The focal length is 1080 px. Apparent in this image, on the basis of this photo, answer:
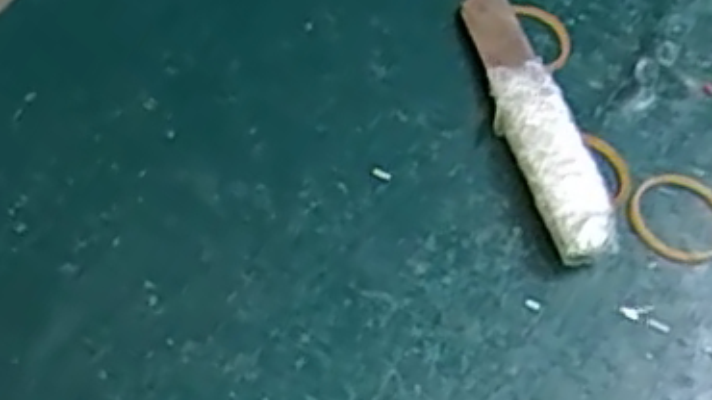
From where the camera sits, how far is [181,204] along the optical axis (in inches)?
11.87

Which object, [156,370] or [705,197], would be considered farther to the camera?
[705,197]

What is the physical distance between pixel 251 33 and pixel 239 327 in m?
0.108

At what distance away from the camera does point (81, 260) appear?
0.939 ft

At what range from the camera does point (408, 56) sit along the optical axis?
1.126 ft

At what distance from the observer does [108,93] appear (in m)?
0.323

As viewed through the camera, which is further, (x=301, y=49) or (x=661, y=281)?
(x=301, y=49)

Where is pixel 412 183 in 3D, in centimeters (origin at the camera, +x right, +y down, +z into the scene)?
(1.6, -0.5, 31.3)

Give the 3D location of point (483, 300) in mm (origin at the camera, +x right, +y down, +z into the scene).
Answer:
(34, 27, 293)

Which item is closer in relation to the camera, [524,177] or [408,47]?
[524,177]

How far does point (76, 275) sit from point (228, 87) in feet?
0.259

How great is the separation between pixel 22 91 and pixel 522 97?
0.493ft

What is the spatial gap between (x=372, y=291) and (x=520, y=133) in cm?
6.6

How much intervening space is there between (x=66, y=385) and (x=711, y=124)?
7.96 inches

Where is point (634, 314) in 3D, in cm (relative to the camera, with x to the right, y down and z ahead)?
(7.4, 3.0, 29.4)

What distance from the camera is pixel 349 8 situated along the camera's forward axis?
1.161ft

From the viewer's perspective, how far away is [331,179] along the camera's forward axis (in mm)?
312

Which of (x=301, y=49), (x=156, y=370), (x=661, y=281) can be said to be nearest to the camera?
(x=156, y=370)

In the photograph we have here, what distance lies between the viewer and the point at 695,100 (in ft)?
1.105

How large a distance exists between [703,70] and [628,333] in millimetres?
97

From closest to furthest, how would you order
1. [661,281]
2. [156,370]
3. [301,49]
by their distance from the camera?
[156,370]
[661,281]
[301,49]

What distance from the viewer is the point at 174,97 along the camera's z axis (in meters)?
0.325

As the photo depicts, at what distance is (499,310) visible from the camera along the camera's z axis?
0.957 ft
